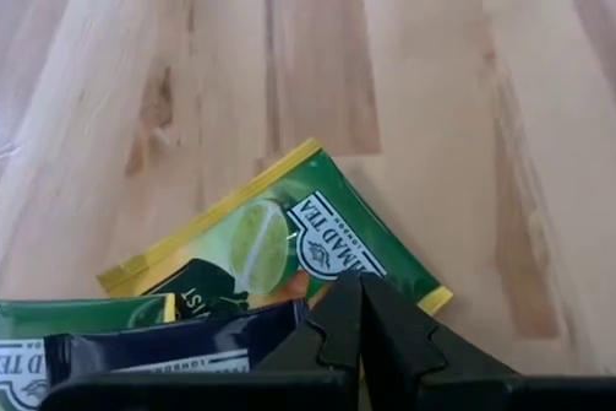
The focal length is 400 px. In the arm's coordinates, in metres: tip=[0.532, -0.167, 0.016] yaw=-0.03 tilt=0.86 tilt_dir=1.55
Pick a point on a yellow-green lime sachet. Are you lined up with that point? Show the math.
Yellow-green lime sachet: at (283, 227)
Spot straight below the gripper: (365, 294)
Gap right in the image ≈ -0.021 m
Gap up in the image ≈ 0.013 m
Image right, in the arm's axes = (cos(yaw), sin(yaw)) = (cos(-0.03), sin(-0.03)) = (1.000, -0.030)
Image up, in the arm's axes = (-sin(yaw), cos(yaw)) = (0.030, 1.000)
Move = gap right * image right + gap up * image up = -0.021 * (1.000, -0.030) + 0.013 * (0.030, 1.000) = (-0.021, 0.014) m
New position = tip + move = (0.532, -0.167) + (-0.021, 0.014) = (0.511, -0.153) m
Distance to move = sqrt((-0.021)^2 + 0.014^2) = 0.025 m
Lined up (within 0.02 m)? 0.025 >= 0.02, so no
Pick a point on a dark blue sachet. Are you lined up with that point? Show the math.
Dark blue sachet: at (168, 350)
Spot straight below the gripper: (365, 294)
Gap right in the image ≈ -0.046 m
Gap up in the image ≈ -0.018 m
Image right, in the arm's axes = (cos(yaw), sin(yaw)) = (cos(-0.03), sin(-0.03)) = (1.000, -0.030)
Image up, in the arm's axes = (-sin(yaw), cos(yaw)) = (0.030, 1.000)
Move = gap right * image right + gap up * image up = -0.046 * (1.000, -0.030) + (-0.018) * (0.030, 1.000) = (-0.047, -0.017) m
New position = tip + move = (0.532, -0.167) + (-0.047, -0.017) = (0.485, -0.184) m
Distance to move = sqrt((-0.047)^2 + (-0.017)^2) = 0.050 m
Lined up (within 0.02 m)? 0.050 >= 0.02, so no
